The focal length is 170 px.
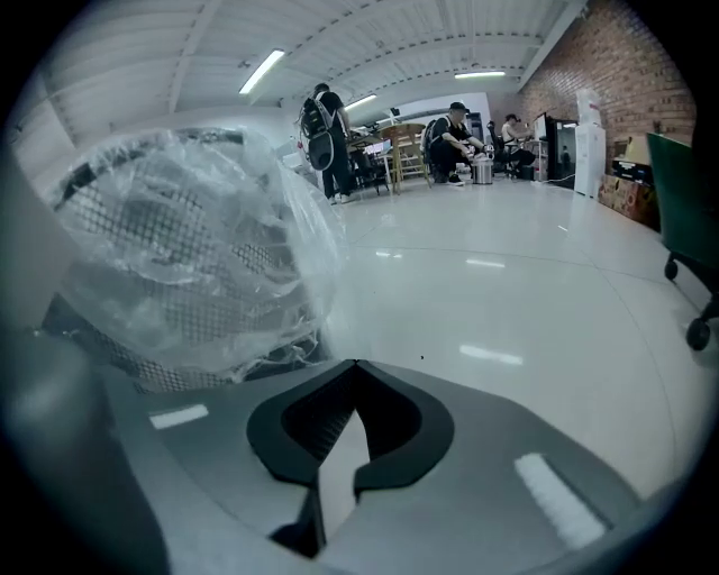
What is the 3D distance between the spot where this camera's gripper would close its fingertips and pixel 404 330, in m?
0.18

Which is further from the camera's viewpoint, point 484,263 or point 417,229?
point 417,229

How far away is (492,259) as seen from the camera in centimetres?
36.0

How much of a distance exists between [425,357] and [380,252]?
14.81 inches

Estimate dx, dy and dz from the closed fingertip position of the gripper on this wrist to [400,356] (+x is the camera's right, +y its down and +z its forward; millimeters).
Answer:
(66, 53, 121)

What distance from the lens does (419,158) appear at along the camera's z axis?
1626mm

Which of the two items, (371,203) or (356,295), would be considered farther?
(371,203)

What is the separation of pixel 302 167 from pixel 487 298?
11.522 feet

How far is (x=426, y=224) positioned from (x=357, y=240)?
30.3 cm

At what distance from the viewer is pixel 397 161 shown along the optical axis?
1.52 metres

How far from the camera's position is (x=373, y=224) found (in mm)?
842

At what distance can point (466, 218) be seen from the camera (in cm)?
64.6

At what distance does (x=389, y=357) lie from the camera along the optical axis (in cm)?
23.0

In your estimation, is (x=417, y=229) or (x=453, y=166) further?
(x=453, y=166)

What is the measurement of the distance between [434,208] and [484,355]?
3.045 feet

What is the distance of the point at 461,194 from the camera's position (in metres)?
1.14

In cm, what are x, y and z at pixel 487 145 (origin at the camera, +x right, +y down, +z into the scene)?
(154.2, -165.0, 140.9)

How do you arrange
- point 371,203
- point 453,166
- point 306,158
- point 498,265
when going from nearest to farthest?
point 498,265
point 371,203
point 453,166
point 306,158

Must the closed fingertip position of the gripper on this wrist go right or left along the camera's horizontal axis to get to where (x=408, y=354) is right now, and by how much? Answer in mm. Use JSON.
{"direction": "right", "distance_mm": 78}

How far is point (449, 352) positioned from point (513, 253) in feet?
1.21

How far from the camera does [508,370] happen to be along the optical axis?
0.526ft

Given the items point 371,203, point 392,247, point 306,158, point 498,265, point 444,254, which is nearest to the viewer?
point 498,265

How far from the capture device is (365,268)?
18.16 inches

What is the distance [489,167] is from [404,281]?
220.1 centimetres

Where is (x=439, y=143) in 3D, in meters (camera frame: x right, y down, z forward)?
(1.008, -1.735, 1.643)

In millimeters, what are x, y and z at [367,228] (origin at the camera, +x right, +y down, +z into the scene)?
(43, -258, 791)

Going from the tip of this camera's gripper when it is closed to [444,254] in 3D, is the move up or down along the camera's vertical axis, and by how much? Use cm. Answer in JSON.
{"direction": "up", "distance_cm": 13.0}
